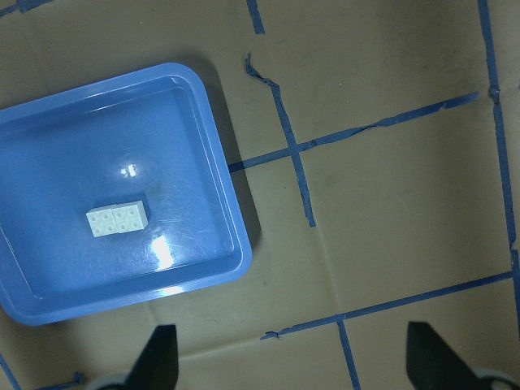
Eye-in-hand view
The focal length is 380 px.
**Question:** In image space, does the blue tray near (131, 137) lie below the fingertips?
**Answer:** no

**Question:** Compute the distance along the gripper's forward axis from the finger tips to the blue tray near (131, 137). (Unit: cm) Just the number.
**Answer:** 30.4

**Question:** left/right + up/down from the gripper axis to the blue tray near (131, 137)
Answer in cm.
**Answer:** 16.9 left, then 9.3 up

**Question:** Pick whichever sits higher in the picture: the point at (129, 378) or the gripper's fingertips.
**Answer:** the gripper's fingertips

